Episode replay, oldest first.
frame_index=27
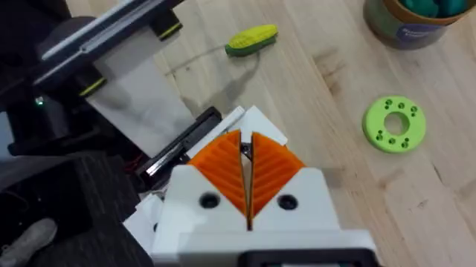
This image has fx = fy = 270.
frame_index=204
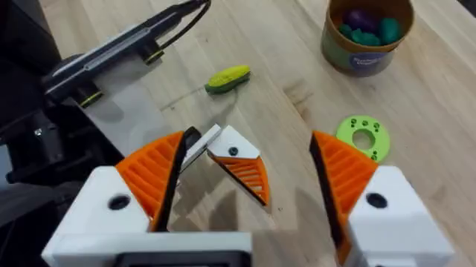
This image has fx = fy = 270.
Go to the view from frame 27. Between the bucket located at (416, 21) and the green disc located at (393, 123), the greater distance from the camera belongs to the green disc.
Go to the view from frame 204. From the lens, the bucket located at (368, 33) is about 0.472 m away.
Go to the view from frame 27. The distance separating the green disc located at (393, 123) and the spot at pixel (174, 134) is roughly 0.352 m.
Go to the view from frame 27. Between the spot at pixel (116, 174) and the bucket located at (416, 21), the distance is 1.343 m.
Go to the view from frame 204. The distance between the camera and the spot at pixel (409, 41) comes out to 0.529 m.
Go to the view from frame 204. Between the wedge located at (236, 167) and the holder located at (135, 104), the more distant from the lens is the wedge.
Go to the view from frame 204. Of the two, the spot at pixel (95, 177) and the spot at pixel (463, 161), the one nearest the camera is the spot at pixel (95, 177).
